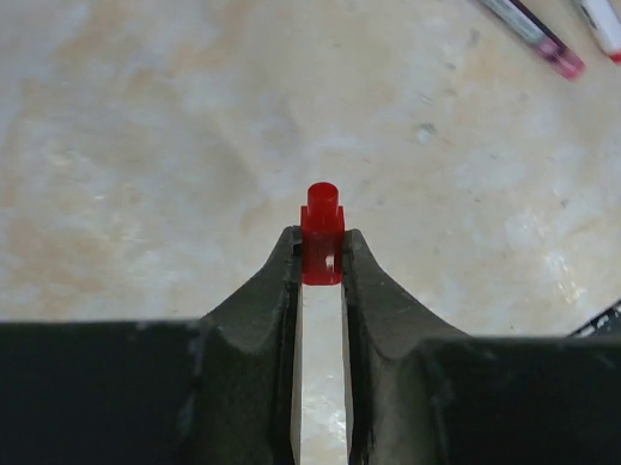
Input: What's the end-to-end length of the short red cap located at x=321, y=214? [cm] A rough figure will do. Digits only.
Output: 3
